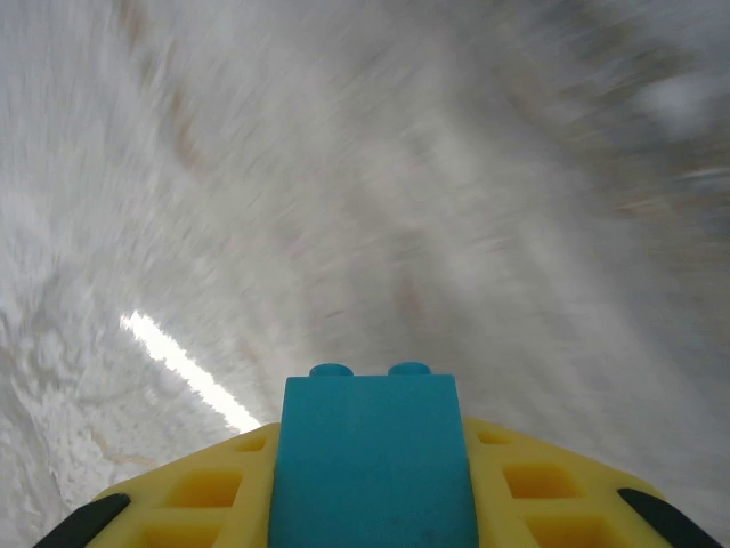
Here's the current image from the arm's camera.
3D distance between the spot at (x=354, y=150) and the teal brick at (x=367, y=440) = 0.10 meters
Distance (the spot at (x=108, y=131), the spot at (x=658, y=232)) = 0.19 meters
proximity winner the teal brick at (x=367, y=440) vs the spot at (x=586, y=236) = the teal brick at (x=367, y=440)
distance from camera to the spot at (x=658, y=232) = 0.15 meters
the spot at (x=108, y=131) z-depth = 0.15 meters
